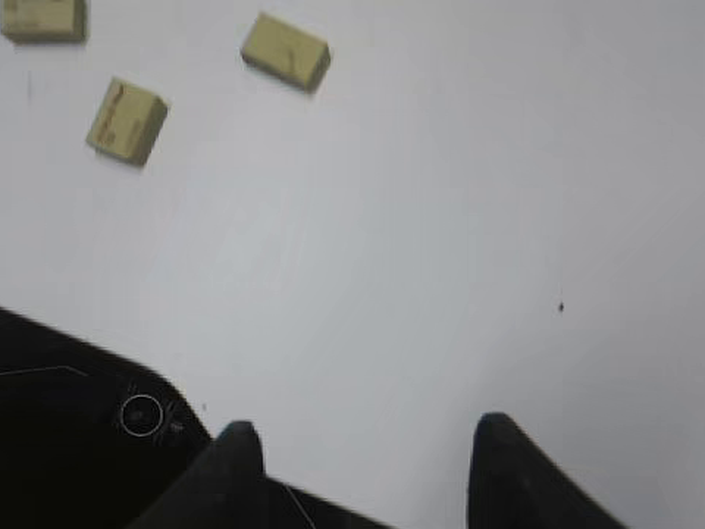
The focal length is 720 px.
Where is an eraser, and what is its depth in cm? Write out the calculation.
Pixel: (128, 119)
Edges: (112, 158), (143, 88)
Apparent span = sqrt((143 - 112)^2 + (158 - 88)^2) = 77 px
Physical span ≈ 3.1 cm
Distance from the camera = focal length * physical span / apparent span = 720 * 3.1 / 77 = 29.0 cm
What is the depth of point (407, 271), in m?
0.306
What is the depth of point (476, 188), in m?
0.307
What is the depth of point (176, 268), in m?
0.306
